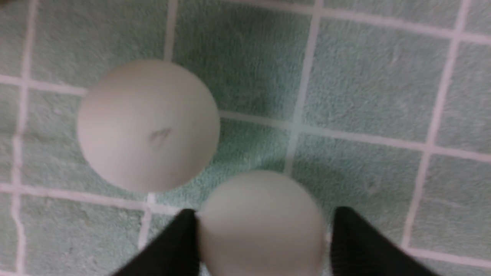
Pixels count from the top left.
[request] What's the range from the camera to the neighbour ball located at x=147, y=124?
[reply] 8.8 centimeters
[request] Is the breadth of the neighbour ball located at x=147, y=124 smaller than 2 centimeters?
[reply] No
